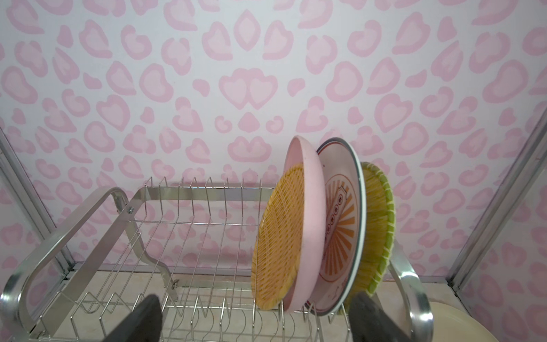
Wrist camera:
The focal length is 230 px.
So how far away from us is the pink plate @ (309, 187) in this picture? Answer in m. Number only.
0.228

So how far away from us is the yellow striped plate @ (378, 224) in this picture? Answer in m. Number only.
0.249

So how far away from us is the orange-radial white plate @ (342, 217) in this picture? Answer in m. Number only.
0.260

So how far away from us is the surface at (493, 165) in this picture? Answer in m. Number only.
0.572

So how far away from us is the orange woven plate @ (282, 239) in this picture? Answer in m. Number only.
0.309

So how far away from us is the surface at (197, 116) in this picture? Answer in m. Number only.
0.507

